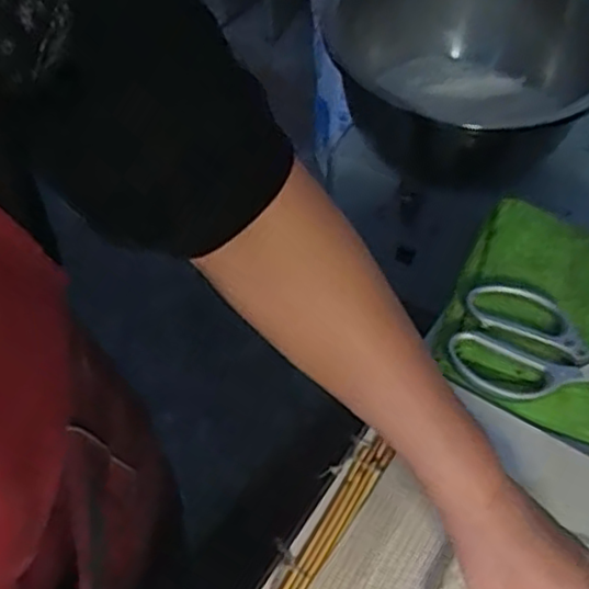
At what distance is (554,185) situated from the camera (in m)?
1.105

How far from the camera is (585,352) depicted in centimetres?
57.6

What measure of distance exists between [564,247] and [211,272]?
15.83 inches

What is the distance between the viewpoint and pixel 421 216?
115.6cm

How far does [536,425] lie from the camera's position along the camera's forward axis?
0.566 meters

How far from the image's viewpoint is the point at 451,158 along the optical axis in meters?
0.983

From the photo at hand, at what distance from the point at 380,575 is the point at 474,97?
2.538 feet

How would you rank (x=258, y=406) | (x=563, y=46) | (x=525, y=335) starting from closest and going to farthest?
(x=525, y=335) → (x=563, y=46) → (x=258, y=406)

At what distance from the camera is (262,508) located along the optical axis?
4.500ft

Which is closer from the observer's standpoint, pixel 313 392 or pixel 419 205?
pixel 419 205

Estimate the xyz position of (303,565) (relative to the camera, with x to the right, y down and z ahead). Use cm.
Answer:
(0.7, 18.6, 48.4)

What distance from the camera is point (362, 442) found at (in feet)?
1.769

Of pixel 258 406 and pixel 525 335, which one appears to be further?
pixel 258 406

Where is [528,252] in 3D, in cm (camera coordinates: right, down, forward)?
(21.5, -3.7, 66.0)

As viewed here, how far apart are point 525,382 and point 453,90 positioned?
0.610 meters

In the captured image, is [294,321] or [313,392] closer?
[294,321]

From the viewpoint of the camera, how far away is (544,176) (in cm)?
110.3

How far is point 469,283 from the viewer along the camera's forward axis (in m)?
0.619

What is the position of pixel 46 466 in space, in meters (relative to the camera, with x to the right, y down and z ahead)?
(-0.104, 0.073, 0.308)

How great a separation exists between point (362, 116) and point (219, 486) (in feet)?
2.431

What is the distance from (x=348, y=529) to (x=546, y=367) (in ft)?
0.711

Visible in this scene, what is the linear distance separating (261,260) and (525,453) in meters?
0.286

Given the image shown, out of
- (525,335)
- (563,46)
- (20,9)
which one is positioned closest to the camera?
(20,9)
